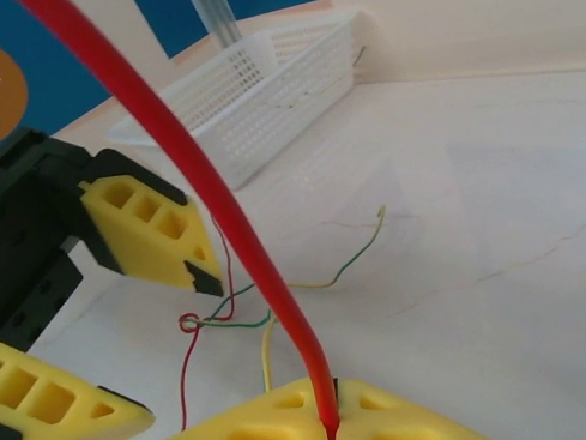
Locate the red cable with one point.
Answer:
[223, 203]

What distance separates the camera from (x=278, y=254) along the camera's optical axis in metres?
0.467

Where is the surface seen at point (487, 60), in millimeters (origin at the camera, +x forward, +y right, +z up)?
(594, 250, 206)

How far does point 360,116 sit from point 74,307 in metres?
0.429

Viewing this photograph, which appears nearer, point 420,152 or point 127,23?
point 420,152

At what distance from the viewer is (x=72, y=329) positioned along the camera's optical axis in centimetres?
52.7

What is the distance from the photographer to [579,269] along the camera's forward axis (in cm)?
30.0

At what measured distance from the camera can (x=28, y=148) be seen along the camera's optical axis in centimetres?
19.7

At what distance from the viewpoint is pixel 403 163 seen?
1.637 ft

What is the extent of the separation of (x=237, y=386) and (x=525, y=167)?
1.007ft

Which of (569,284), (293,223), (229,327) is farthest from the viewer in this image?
(293,223)

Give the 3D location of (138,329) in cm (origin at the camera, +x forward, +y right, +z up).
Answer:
(47.1, -15.1, -10.8)

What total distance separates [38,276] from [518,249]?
0.304 m

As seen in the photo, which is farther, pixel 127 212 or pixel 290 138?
pixel 290 138

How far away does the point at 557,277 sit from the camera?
30.3 cm

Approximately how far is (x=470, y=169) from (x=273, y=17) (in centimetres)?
51.7

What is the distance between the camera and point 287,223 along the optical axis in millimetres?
504

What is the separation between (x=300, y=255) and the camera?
450 millimetres
